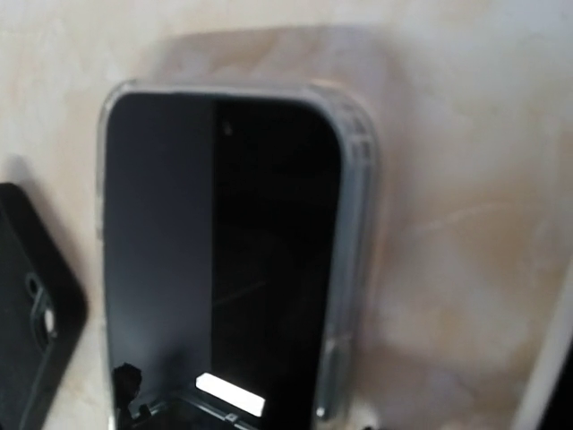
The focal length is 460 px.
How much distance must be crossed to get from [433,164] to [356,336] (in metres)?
0.039

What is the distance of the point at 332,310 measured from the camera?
87 millimetres

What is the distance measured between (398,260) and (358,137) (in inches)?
0.98

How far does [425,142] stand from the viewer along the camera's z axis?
0.265ft

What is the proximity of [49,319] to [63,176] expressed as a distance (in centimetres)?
5.7

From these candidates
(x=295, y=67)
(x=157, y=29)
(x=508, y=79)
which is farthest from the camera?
(x=157, y=29)

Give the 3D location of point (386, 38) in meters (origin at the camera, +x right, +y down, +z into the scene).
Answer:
(0.020, -0.033, 0.082)

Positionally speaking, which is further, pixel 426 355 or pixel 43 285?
pixel 43 285

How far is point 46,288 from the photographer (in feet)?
0.469

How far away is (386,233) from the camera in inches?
3.44

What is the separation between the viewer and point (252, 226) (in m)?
0.097

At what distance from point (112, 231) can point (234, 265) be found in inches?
1.55

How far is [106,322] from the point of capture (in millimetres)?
125

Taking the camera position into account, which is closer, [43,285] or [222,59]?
[222,59]

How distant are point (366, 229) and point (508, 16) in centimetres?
4.7

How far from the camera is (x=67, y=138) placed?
0.476 ft

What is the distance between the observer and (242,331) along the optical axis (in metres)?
0.102

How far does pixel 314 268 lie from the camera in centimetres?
9.0

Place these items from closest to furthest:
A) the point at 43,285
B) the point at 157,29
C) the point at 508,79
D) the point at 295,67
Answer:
the point at 508,79
the point at 295,67
the point at 157,29
the point at 43,285

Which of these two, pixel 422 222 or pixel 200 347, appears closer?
pixel 422 222

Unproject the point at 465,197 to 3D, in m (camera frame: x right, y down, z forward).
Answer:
(0.033, -0.003, 0.078)

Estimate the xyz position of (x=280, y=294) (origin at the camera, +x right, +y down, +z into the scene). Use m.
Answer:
(0.000, 0.017, 0.095)

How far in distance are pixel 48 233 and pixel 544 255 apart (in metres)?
0.158
